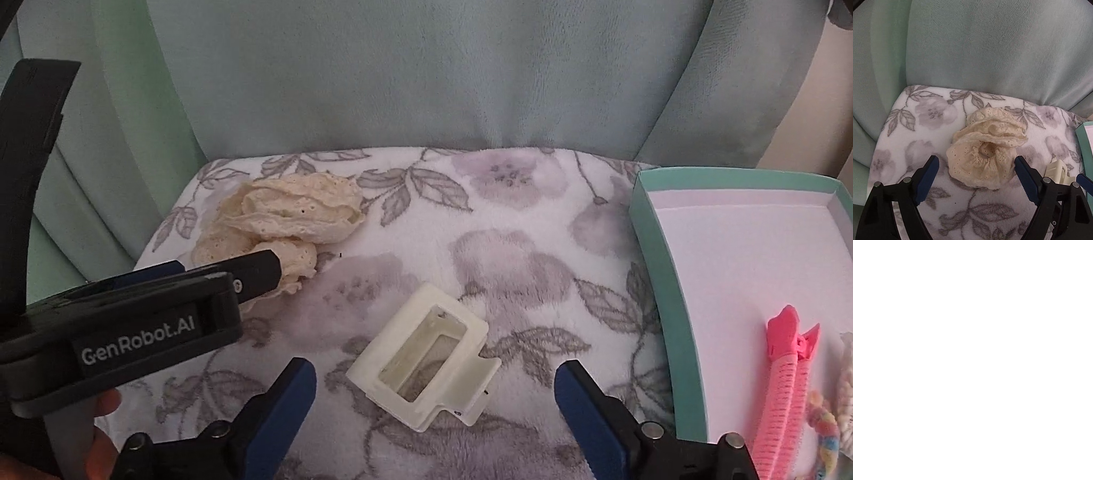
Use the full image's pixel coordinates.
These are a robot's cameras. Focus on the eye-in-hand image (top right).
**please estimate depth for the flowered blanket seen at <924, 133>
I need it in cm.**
approximately 15.4 centimetres

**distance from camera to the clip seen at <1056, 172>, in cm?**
approximately 10.9 centimetres

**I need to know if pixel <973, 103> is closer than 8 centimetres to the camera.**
nope

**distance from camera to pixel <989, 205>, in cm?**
approximately 10.7 centimetres

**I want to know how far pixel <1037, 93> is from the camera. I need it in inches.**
approximately 7.7 inches

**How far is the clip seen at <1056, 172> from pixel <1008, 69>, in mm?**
approximately 170 millimetres

